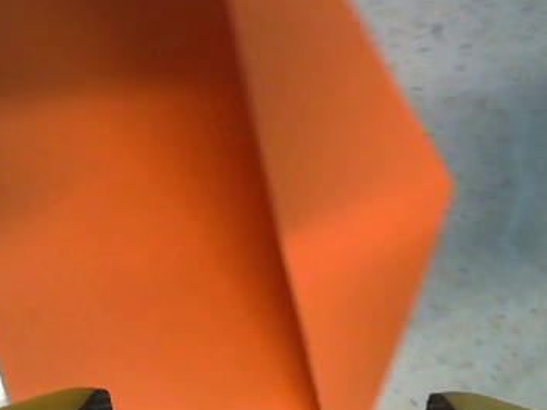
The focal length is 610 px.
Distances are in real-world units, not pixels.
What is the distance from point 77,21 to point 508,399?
0.932 feet

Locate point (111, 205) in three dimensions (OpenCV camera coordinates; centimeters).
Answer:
(-3.6, 0.0, 13.4)

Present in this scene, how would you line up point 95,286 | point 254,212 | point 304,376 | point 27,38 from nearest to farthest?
point 27,38, point 95,286, point 254,212, point 304,376

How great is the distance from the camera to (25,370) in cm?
13.0

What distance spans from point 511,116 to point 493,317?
0.300ft

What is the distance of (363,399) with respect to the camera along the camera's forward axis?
0.614ft

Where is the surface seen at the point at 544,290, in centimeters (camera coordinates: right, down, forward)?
(13.6, 4.3, 30.7)

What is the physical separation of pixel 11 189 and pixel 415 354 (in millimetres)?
172

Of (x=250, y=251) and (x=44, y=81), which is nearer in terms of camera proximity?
(x=44, y=81)

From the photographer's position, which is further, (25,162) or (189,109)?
(189,109)

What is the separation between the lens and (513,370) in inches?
12.02

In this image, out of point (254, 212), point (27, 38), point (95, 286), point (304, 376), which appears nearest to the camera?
point (27, 38)

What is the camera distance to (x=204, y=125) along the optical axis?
145mm

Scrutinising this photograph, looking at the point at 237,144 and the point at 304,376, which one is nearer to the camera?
the point at 237,144

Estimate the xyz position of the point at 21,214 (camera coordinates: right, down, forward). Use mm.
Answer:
(-51, 2, 121)

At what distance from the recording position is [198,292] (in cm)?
15.5

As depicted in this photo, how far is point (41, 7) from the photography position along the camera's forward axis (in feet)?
0.374

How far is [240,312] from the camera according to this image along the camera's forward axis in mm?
166

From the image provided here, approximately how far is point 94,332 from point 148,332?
15mm

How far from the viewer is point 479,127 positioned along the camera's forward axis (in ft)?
0.751

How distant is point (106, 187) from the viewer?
0.132m

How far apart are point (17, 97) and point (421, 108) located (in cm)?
13.2

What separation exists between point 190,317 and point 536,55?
18.0 cm
